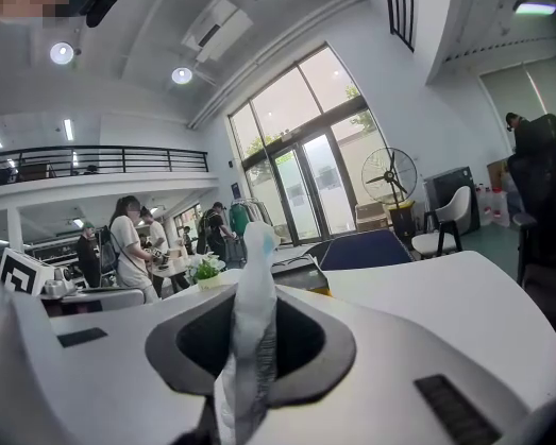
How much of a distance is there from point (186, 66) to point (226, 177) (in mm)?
3590

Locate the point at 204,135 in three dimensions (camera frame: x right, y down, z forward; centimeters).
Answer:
(-249.5, -302.0, 474.1)

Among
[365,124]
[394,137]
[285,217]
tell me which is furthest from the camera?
[285,217]

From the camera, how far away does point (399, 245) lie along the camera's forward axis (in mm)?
593

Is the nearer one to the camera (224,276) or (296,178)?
(224,276)

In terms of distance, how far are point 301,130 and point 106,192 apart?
15.470 ft

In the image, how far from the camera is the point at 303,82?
3078mm

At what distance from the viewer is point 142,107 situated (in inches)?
120.63

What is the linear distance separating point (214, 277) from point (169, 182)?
4212mm

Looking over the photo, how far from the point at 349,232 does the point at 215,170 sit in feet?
13.880

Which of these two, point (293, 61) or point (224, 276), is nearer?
point (224, 276)

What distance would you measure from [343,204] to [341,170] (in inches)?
28.10

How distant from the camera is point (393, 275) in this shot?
435mm

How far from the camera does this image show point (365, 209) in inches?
108.93

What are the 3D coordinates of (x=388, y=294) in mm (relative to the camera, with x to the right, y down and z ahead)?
(281, 184, 362)

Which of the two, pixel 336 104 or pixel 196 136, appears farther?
pixel 196 136

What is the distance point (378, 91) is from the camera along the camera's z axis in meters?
2.243

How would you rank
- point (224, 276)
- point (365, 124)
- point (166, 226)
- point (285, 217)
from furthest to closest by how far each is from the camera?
point (166, 226) → point (285, 217) → point (365, 124) → point (224, 276)

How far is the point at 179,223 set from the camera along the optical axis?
6918 millimetres

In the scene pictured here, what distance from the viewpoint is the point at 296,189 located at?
12.698 feet

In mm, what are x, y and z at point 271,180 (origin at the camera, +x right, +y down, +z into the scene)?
(-156, -1117, 4146)

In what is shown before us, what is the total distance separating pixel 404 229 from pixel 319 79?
3581 mm

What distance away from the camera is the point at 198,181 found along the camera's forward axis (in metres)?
4.377
